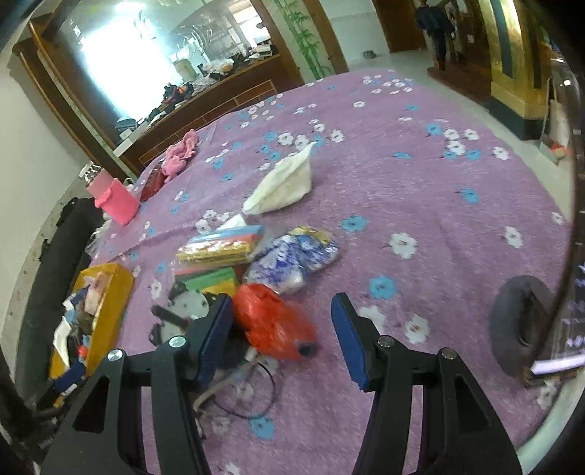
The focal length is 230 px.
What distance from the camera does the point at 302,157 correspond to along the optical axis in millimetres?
232

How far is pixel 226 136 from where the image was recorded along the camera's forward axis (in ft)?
1.60

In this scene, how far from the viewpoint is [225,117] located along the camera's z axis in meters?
0.57

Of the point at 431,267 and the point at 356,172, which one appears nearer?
the point at 431,267

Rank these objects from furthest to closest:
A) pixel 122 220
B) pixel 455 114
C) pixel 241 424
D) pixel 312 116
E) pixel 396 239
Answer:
1. pixel 122 220
2. pixel 312 116
3. pixel 455 114
4. pixel 396 239
5. pixel 241 424

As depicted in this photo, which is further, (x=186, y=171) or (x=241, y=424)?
(x=186, y=171)

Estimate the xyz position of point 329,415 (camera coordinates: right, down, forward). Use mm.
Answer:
(33, 119, 117)

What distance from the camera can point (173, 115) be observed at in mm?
998

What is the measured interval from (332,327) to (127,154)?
162.1 cm

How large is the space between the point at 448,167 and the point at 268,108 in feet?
1.49

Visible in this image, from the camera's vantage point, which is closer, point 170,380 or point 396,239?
point 170,380

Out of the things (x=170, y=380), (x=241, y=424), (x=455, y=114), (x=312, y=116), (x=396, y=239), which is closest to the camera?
(x=170, y=380)

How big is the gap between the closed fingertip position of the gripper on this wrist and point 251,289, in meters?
0.03

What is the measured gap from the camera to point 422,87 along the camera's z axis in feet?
1.00

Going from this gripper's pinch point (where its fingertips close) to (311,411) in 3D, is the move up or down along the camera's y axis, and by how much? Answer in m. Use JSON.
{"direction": "down", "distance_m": 0.083}

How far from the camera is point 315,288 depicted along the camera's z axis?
18.2 cm

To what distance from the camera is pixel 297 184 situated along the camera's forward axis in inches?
9.42

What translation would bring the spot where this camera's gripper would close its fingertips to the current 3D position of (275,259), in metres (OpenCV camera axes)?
(-0.006, -0.021, 0.054)

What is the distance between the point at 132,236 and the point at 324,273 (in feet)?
1.40

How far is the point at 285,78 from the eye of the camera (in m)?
0.92

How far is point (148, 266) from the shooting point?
311 millimetres

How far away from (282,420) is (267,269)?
12.2cm

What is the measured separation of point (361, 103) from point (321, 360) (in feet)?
1.34

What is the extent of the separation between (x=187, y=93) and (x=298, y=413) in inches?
52.80

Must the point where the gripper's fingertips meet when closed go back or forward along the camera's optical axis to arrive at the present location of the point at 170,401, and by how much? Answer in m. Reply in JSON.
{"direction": "back", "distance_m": 0.084}

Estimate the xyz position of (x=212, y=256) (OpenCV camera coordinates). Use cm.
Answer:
(-6.0, 1.4, 19.1)

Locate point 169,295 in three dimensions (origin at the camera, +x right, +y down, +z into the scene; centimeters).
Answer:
(-9.4, 4.6, 17.0)
